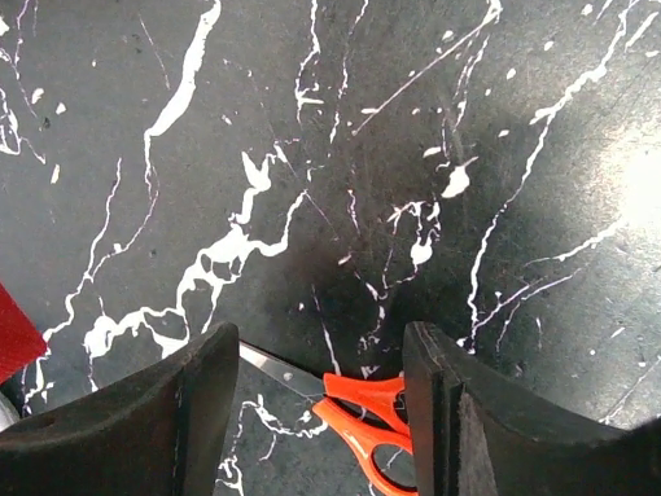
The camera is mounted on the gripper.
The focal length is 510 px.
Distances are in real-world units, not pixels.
range the spot at pixel (200, 231) to the spot at pixel (144, 448): 10.7 centimeters
range to the spot at pixel (182, 477): 9.0 centimeters
camera range to the spot at pixel (617, 101): 12.3 centimeters
the spot at pixel (278, 224) depth value: 16.2 centimeters
the spot at pixel (200, 231) distance from viewpoint: 17.4 centimeters
the spot at pixel (410, 293) depth estimate: 15.0 centimeters
the spot at pixel (118, 345) → the spot at pixel (278, 224) length: 8.5 centimeters
